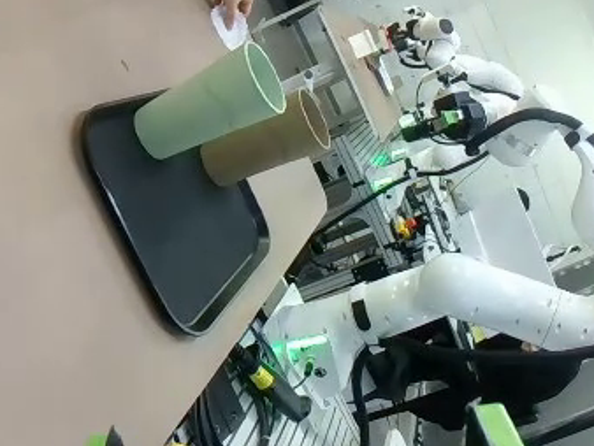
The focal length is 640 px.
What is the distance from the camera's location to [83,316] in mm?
512

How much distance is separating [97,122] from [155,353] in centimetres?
24.3

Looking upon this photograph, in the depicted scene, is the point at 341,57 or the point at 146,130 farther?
the point at 341,57

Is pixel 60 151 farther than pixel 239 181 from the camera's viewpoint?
No

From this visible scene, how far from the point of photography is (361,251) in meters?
3.02

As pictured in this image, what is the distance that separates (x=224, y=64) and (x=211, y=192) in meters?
0.22

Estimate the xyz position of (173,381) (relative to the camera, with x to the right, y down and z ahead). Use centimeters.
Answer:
(-11.9, 15.4, 59.5)

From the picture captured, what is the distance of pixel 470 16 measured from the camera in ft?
16.46

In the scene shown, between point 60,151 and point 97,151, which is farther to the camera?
point 97,151

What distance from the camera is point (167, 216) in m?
0.70

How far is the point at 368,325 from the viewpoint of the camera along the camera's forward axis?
1.16 metres

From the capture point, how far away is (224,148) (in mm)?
813

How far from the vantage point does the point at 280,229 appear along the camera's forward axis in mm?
1002

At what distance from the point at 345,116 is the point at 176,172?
2.75 m

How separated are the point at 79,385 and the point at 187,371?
0.16m

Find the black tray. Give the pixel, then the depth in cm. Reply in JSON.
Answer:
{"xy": [178, 229], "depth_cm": 70.9}

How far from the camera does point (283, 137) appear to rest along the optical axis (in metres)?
0.78

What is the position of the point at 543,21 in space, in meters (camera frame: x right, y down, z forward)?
(2.085, -1.665, 4.882)
